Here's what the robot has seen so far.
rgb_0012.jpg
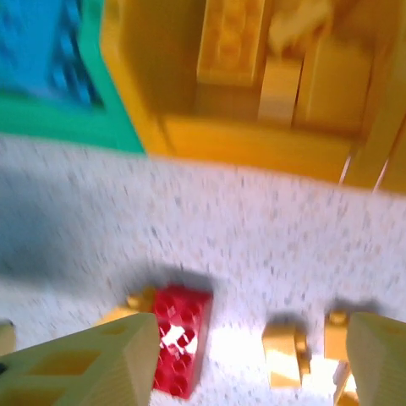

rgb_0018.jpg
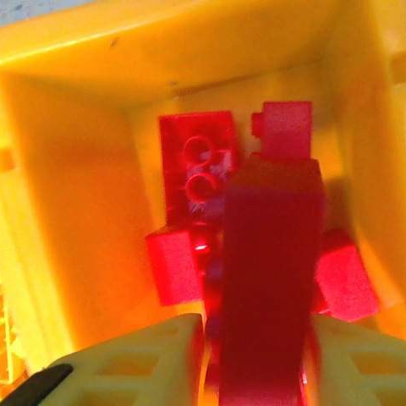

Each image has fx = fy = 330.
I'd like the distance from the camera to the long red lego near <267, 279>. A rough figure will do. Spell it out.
Sixty-nine millimetres
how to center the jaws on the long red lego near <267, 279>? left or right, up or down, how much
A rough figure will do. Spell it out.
Three millimetres right; twenty-eight millimetres up
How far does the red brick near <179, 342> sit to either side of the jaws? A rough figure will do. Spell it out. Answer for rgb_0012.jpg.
Forty-two millimetres left
